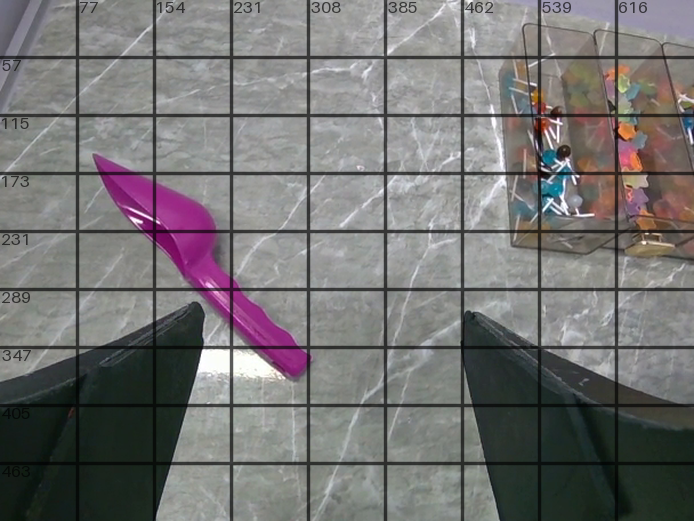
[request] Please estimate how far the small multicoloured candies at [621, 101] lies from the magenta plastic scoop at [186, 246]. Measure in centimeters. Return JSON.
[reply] {"answer_cm": 49.4}
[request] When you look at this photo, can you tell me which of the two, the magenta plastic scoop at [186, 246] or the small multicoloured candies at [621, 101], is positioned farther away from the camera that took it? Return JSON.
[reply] {"answer": "small multicoloured candies"}
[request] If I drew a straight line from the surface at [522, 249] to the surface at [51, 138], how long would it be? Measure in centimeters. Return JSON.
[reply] {"answer_cm": 44.4}
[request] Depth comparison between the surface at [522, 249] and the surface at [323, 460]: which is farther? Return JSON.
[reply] {"answer": "surface at [522, 249]"}
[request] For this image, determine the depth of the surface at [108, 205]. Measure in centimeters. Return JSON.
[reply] {"answer_cm": 38.1}
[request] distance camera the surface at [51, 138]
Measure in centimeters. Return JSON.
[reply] {"answer_cm": 39.6}
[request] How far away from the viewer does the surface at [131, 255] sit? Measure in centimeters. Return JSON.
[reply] {"answer_cm": 36.8}
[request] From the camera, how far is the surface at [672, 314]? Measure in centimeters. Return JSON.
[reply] {"answer_cm": 42.1}
